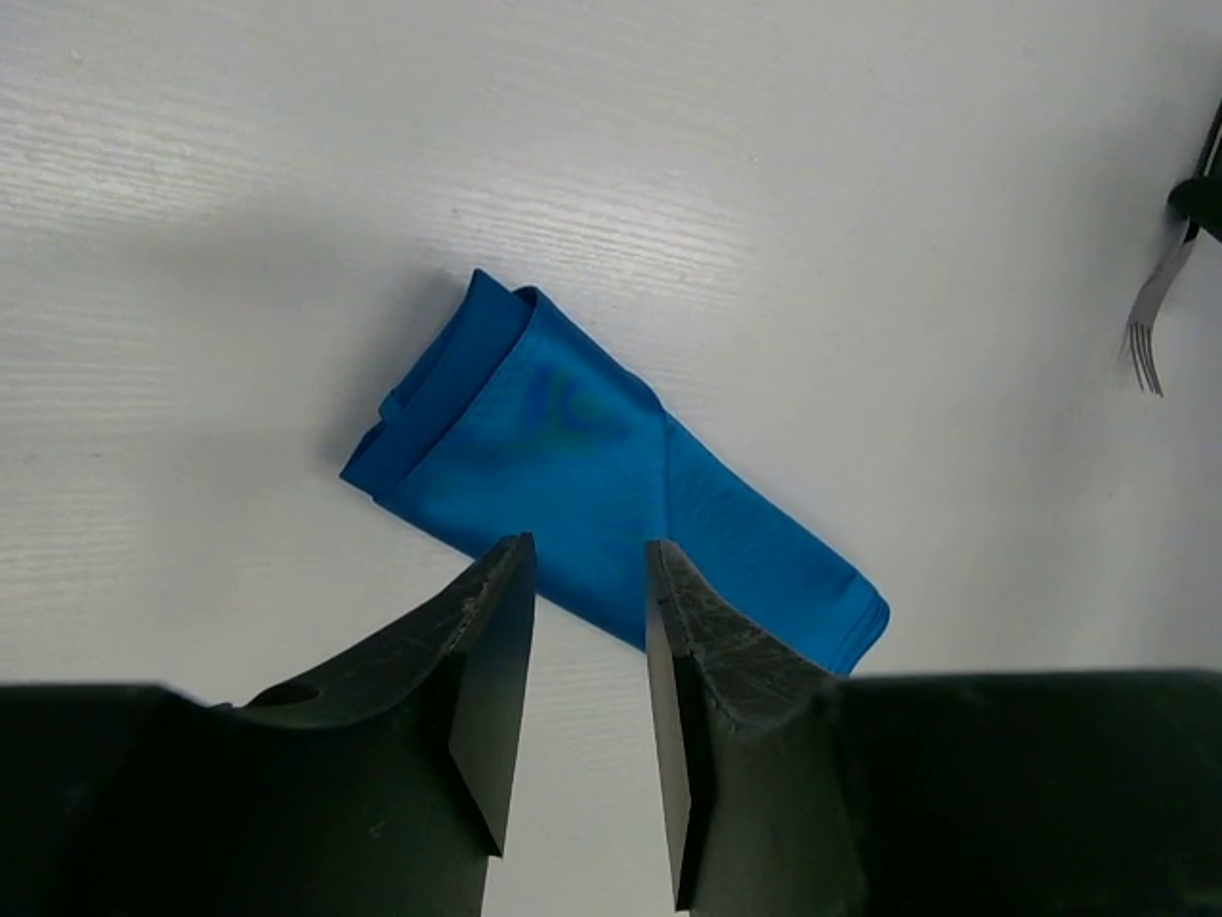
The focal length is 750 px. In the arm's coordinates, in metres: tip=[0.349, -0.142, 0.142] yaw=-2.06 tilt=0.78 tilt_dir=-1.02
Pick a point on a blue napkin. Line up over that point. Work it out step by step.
Blue napkin: at (516, 428)
Spot straight below the gripper: (454, 451)
Error right in the image ≈ 0.020 m
Error up in the image ≈ 0.006 m
Image right, in the arm's axes = (cos(yaw), sin(yaw)) = (cos(-2.06), sin(-2.06)) = (-0.470, -0.883)
Image up, in the arm's axes = (-sin(yaw), cos(yaw)) = (0.883, -0.470)
Move = error right × image right + error up × image up = 0.020 × (-0.470, -0.883) + 0.006 × (0.883, -0.470) = (-0.004, -0.020) m
New position = tip + move = (0.349, -0.142) + (-0.004, -0.020) = (0.345, -0.162) m
Distance to move = √((-0.004)² + (-0.020)²) = 0.02040 m
Lined up already (within 0.02 m)? 0.02040 ≥ 0.02, so no
